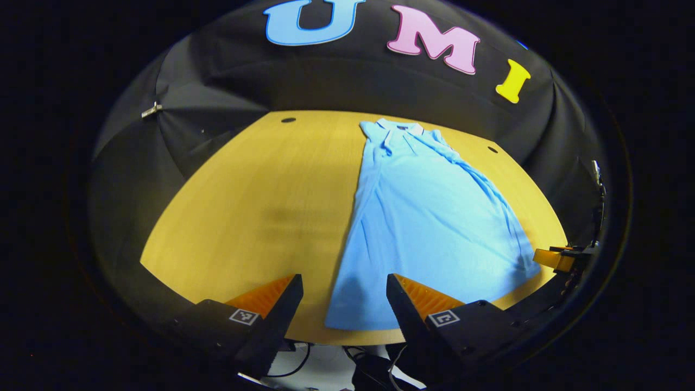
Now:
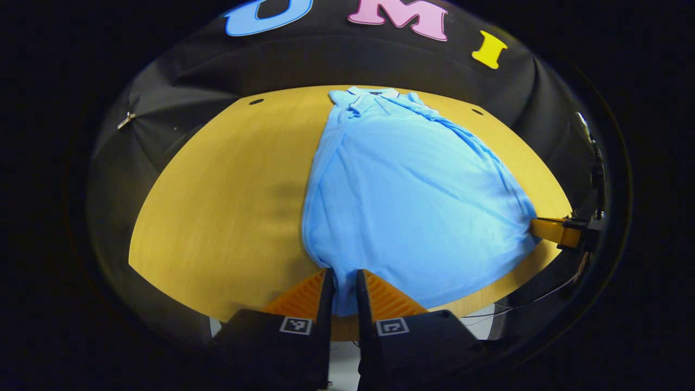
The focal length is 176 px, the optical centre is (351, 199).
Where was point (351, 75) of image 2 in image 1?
[380, 104]
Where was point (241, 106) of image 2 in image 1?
[273, 122]
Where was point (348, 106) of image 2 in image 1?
[381, 143]
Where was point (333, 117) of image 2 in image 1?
[368, 154]
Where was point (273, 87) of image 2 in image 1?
[304, 106]
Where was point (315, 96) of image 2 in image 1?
[347, 126]
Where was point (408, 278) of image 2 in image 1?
hidden
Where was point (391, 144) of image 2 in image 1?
[419, 188]
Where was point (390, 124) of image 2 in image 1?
[418, 166]
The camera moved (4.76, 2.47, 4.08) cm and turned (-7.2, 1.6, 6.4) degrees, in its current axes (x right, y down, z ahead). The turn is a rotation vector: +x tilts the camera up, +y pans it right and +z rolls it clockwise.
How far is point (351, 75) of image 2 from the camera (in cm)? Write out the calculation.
In image 1: (380, 104)
Lens distortion: too large to triangulate
Depth ≈ 48.6 cm
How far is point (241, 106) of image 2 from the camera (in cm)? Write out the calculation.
In image 1: (273, 122)
Lens distortion: too large to triangulate
Depth ≈ 42.7 cm
